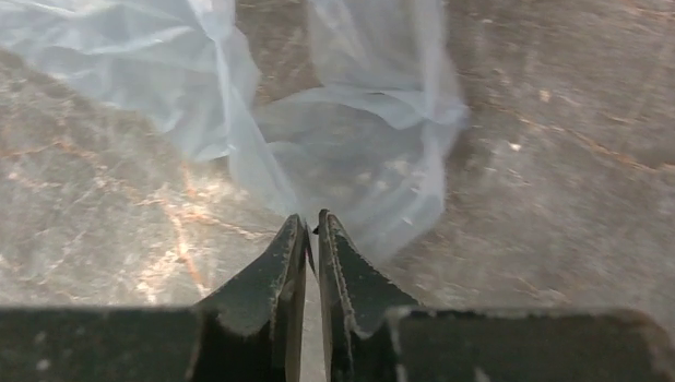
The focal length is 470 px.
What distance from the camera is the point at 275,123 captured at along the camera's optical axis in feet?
0.630

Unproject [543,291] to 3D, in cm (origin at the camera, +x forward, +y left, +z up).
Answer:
(18.0, -7.6, -3.7)

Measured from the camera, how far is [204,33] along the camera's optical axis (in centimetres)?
19.7

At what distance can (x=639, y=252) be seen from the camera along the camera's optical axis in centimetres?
18.0

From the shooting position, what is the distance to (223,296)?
84 mm

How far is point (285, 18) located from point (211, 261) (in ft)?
0.347

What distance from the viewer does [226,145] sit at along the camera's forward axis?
19.2 centimetres

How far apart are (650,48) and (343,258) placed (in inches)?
6.47

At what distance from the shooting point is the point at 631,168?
0.602ft

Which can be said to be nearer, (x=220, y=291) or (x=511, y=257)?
(x=220, y=291)

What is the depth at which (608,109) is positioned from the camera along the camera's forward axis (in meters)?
0.186

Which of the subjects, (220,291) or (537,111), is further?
(537,111)

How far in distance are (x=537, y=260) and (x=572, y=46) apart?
0.284ft

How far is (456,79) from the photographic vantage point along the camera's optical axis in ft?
0.625

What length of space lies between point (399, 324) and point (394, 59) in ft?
0.566

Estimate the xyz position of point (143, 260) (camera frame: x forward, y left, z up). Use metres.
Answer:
(0.188, 0.078, -0.028)

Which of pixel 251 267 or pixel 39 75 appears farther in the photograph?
pixel 39 75

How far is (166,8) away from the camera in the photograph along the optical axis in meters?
0.200

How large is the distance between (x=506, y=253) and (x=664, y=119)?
8.1 centimetres

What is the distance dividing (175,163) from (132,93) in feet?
0.122

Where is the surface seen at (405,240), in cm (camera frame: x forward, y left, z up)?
(18.5, -2.6, -1.9)
